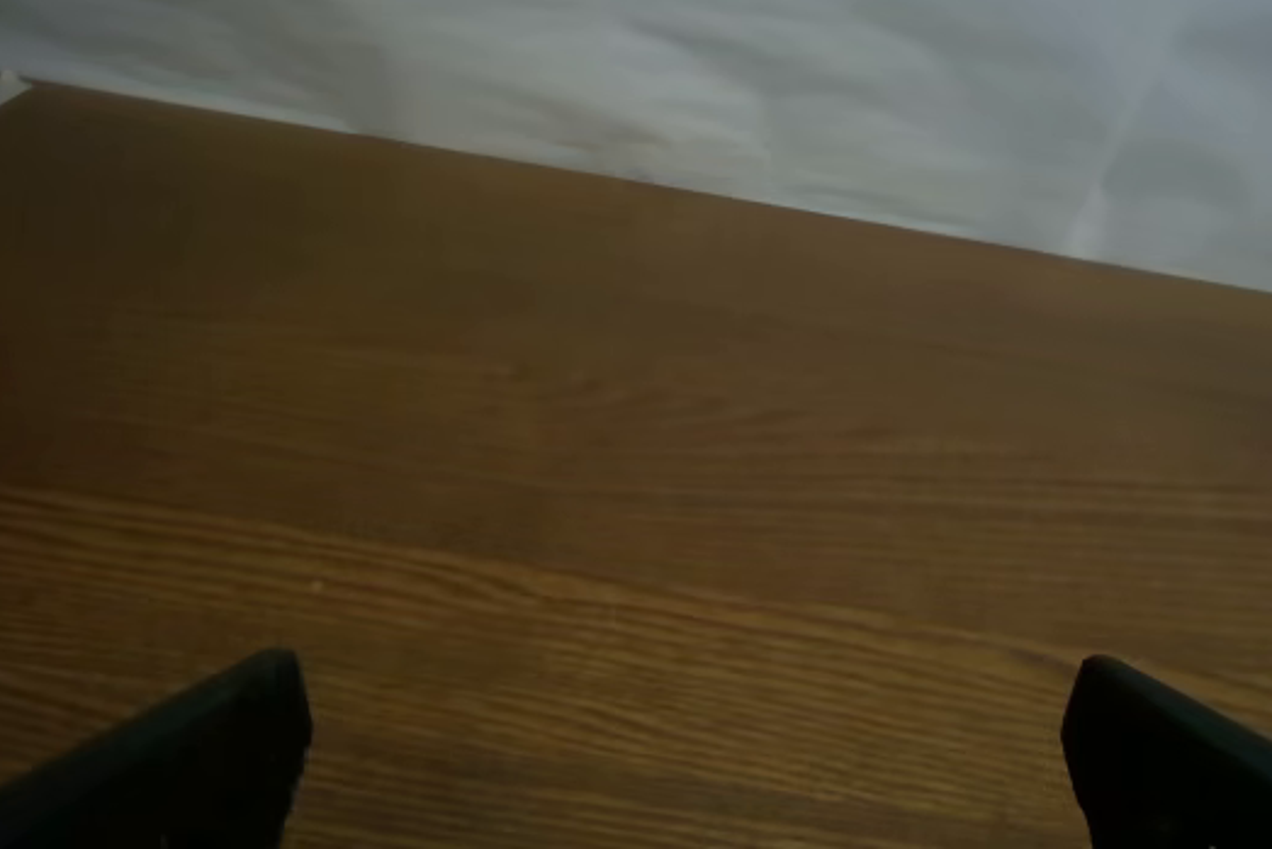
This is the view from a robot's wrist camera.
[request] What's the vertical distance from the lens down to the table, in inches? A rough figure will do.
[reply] Around 9 inches.
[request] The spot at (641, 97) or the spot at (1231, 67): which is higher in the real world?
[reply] The spot at (1231, 67).
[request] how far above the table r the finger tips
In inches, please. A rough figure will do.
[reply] Around 6 inches.
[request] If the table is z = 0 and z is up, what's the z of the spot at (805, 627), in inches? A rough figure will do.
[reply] Around 0 inches.
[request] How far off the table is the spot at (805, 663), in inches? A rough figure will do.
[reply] Around 0 inches.
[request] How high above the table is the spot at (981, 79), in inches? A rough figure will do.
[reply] Around 4 inches.
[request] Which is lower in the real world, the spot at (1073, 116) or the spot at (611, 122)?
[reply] The spot at (611, 122).
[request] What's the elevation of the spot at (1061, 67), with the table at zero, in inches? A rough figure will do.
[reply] Around 5 inches.
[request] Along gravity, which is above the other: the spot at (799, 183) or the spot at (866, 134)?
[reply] The spot at (866, 134).
